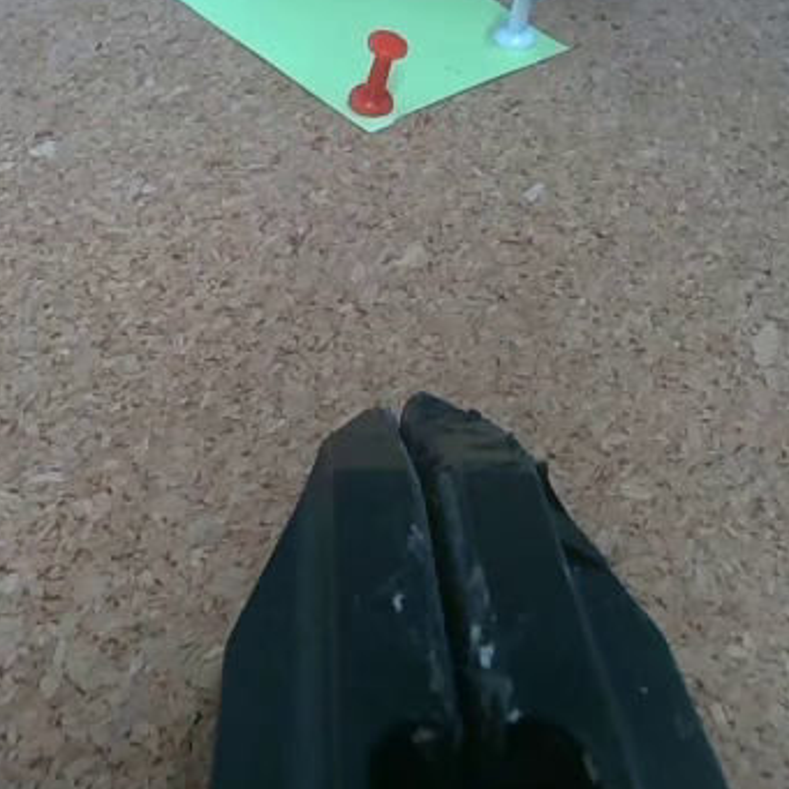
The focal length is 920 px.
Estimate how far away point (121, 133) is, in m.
0.146
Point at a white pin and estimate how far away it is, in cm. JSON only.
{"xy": [514, 35], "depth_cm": 17.0}
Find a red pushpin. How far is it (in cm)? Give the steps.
Location: (371, 100)
Edges: (367, 117), (388, 31)
Size in pixels = sqrt((388 - 367)^2 + (117 - 31)^2) = 89 px
Actual size ≈ 1.4 cm
Distance from the camera = focal length * actual size / size in pixels = 920 * 1.4 / 89 = 14.5 cm
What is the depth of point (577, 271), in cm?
12.9
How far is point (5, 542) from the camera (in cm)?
9.7
